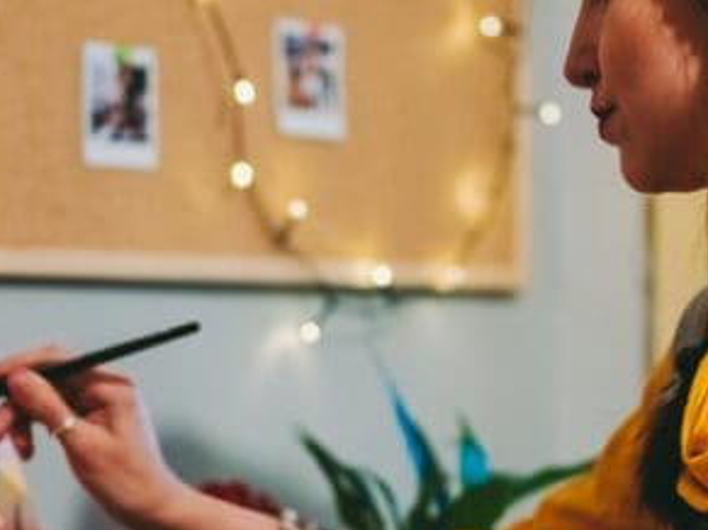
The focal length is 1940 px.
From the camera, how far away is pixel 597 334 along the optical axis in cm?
242

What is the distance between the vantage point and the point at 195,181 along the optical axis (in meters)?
1.97

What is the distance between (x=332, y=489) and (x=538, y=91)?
607mm

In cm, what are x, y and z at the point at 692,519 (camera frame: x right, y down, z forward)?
(23, 17, 133)

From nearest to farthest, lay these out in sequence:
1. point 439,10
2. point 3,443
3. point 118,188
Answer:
point 3,443 < point 118,188 < point 439,10

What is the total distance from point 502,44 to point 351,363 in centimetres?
45

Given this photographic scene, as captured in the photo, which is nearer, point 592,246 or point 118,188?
point 118,188

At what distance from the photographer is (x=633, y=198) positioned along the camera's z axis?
7.92 feet

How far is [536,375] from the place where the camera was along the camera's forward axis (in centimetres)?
238

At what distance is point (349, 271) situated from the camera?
2.12 meters

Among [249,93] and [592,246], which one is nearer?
[249,93]

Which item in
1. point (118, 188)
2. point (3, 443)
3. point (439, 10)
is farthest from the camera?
point (439, 10)

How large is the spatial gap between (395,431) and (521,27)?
1.68 ft

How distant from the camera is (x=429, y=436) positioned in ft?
7.39

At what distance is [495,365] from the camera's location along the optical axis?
91.6 inches

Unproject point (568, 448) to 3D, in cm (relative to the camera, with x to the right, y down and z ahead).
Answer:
(27, 23, 242)

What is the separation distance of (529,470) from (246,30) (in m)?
0.69

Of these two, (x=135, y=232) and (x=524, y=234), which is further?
(x=524, y=234)

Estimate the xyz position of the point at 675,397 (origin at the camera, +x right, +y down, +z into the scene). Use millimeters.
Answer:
(239, 99, 1445)

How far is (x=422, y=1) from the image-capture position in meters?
2.22

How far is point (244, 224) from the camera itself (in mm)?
2018

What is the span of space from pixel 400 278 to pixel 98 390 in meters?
0.68

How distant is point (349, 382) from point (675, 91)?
92 centimetres
